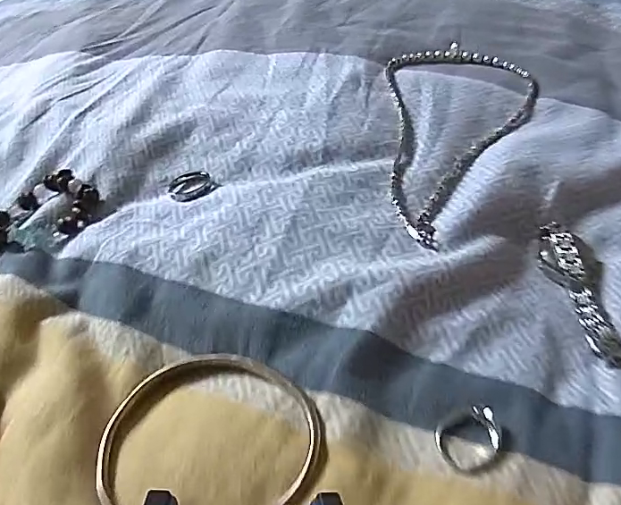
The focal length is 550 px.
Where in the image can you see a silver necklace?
(455, 58)

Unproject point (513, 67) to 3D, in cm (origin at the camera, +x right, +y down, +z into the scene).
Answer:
(12.1, -11.4, 30.1)

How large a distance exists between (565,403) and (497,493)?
39 mm

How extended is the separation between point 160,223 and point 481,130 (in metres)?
0.157

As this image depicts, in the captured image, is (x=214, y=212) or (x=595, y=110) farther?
(x=595, y=110)

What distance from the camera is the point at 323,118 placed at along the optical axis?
10.66 inches

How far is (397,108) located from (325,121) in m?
0.037

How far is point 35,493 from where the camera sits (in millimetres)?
145

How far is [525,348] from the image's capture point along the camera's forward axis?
17.3 centimetres

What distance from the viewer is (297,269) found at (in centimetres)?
20.1

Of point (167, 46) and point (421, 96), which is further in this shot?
point (167, 46)

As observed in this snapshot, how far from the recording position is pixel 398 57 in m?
0.313

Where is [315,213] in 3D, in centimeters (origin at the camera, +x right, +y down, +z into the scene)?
(0.2, -1.6, 22.2)

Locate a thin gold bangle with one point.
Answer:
(222,364)

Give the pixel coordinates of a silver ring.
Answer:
[446, 451]

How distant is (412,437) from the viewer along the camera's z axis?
0.154 metres

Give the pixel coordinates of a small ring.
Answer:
(191, 188)

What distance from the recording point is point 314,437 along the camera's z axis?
15.6 cm

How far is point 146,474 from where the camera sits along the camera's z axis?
0.152 m

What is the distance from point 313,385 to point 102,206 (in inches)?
5.74

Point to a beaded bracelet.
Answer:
(26, 223)

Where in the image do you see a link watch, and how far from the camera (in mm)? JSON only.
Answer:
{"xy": [580, 286], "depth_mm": 192}

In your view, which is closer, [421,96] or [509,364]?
[509,364]
